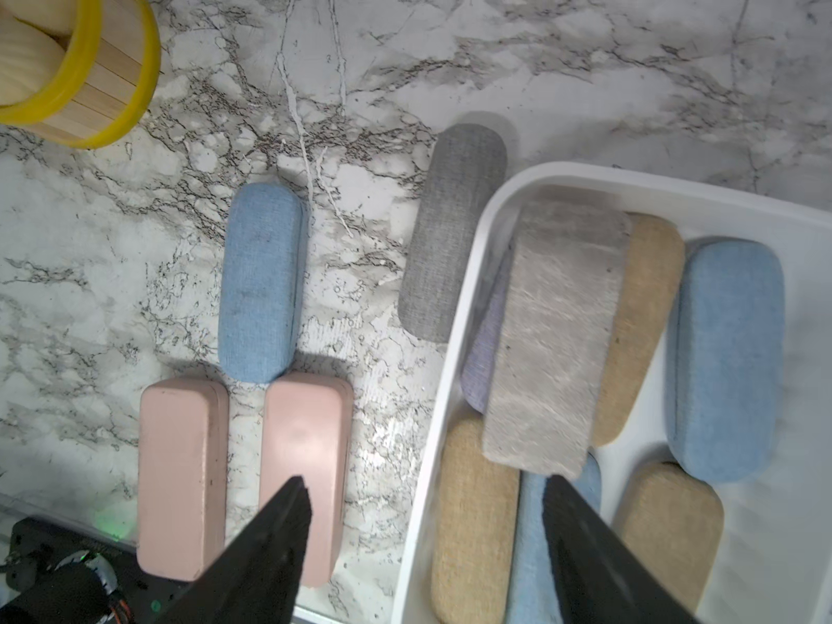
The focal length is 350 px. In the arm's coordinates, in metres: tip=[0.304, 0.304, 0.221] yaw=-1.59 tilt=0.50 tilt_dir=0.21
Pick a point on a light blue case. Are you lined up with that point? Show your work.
Light blue case: at (267, 224)
Where the gripper would land: (455, 391)
Gap right in the picture ~ -0.155 m
Gap up in the picture ~ 0.116 m
Picture right, in the arm's axes = (cos(yaw), sin(yaw)) = (cos(-1.59), sin(-1.59)) = (-0.019, -1.000)
Picture up, in the arm's axes = (-sin(yaw), cos(yaw)) = (1.000, -0.019)
Move = gap right * picture right + gap up * picture up = -0.155 * (-0.019, -1.000) + 0.116 * (1.000, -0.019) = (0.119, 0.153) m
New position = tip + move = (0.304, 0.304) + (0.119, 0.153) = (0.423, 0.457) m
Distance to move = sqrt(0.119**2 + 0.153**2) = 0.194 m
Lined up (within 0.02 m)? 0.194 >= 0.02, so no
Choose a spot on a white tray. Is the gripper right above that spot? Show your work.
White tray: at (783, 586)
Where the gripper would land: (455, 391)
Gap right in the picture ~ 0.206 m
Gap up in the picture ~ -0.110 m
Picture right, in the arm's axes = (cos(yaw), sin(yaw)) = (cos(-1.59), sin(-1.59)) = (-0.019, -1.000)
Picture up, in the arm's axes = (-sin(yaw), cos(yaw)) = (1.000, -0.019)
Move = gap right * picture right + gap up * picture up = 0.206 * (-0.019, -1.000) + (-0.110) * (1.000, -0.019) = (-0.114, -0.204) m
New position = tip + move = (0.304, 0.304) + (-0.114, -0.204) = (0.190, 0.100) m
Distance to move = sqrt((-0.114)**2 + (-0.204)**2) = 0.234 m
Lined up (within 0.02 m)? 0.234 >= 0.02, so no
